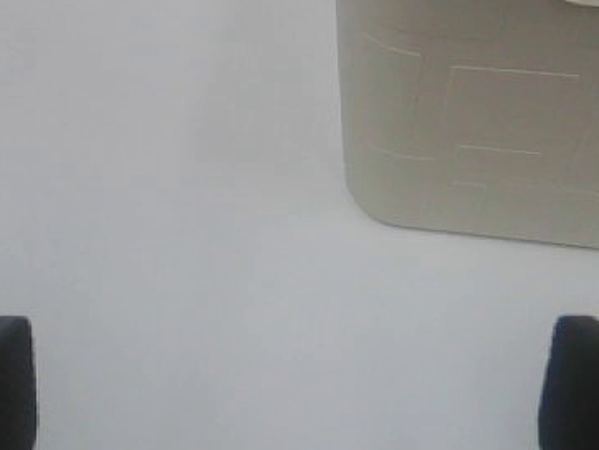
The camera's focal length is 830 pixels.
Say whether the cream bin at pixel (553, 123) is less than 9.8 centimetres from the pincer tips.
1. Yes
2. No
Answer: 2
